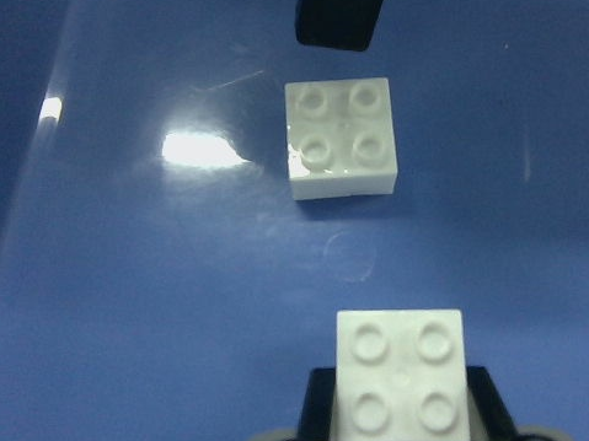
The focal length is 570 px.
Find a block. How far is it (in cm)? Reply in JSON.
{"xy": [341, 130], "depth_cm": 17.1}
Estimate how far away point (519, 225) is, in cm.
18.5
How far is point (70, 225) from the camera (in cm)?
18.3
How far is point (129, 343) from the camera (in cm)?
17.3
